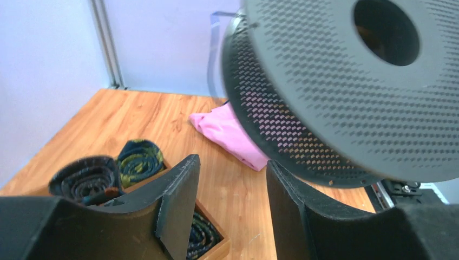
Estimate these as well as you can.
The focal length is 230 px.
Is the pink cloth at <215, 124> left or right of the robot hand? Left.
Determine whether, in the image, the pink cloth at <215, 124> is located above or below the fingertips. Above.
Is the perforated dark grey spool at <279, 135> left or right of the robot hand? Right.
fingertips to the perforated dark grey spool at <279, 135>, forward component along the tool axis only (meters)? Roughly 0.026m.
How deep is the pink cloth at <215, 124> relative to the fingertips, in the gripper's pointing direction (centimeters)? Roughly 30.0cm.
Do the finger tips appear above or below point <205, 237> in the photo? Above.
